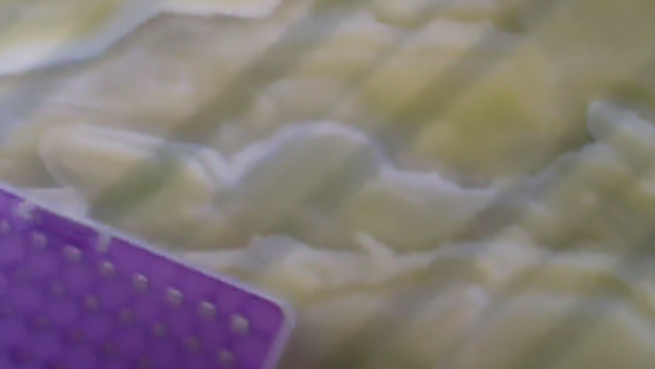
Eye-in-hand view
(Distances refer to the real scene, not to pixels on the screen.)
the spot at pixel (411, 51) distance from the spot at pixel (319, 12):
0.03 metres
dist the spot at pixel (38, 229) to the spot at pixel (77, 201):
0.04 metres
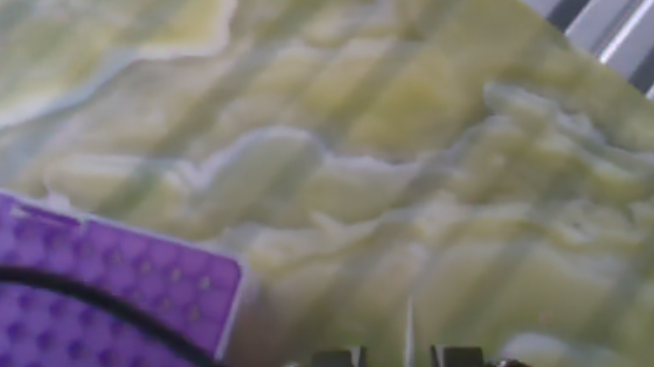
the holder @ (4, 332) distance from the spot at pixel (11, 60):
0.11 metres
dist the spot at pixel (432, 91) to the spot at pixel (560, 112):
0.05 metres
